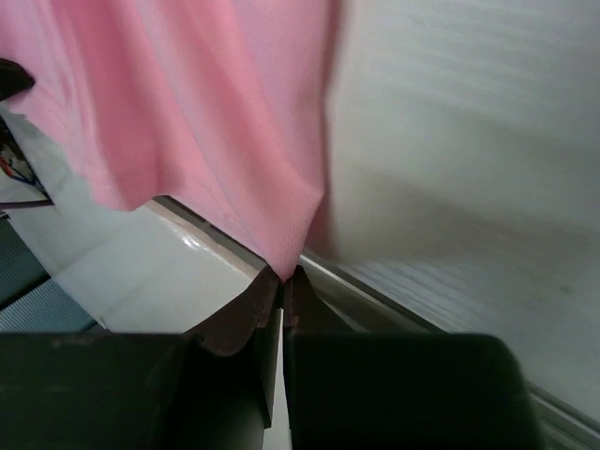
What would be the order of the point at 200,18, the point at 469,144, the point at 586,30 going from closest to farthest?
the point at 586,30 < the point at 469,144 < the point at 200,18

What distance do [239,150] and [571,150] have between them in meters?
0.09

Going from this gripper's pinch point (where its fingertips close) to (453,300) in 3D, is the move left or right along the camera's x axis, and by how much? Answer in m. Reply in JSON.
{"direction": "right", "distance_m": 0.054}

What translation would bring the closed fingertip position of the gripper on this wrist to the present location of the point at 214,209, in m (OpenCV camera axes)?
(-0.031, -0.026, 0.008)

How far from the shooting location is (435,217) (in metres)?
0.10

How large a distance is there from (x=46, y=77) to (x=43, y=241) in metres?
0.48

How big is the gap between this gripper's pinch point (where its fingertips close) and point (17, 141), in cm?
31.9

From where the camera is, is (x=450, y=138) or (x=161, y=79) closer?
(x=450, y=138)

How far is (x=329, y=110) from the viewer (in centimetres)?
9.8

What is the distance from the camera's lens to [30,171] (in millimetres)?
347

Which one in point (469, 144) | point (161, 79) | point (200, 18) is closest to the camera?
point (469, 144)

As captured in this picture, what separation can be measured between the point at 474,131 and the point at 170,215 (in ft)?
0.56

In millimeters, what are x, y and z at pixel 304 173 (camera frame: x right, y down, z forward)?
(1, -17, 112)

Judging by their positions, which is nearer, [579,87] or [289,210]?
[579,87]

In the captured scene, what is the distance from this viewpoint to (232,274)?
196mm

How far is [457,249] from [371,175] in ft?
0.10

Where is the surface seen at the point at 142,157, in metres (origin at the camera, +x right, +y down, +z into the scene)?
(-0.066, -0.031, 0.152)

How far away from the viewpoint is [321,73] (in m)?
0.09

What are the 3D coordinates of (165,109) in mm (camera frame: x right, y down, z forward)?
(-52, -47, 140)

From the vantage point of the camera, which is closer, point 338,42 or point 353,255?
point 338,42

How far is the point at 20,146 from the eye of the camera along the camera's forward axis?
0.33 metres

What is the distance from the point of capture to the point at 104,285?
0.46m

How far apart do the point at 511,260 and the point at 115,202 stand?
0.485ft

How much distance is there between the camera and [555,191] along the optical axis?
76mm

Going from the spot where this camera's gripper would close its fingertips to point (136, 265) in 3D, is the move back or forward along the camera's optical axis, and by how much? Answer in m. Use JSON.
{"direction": "forward", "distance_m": 0.166}

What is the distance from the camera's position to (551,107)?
0.07 meters

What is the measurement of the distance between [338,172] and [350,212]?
15 millimetres
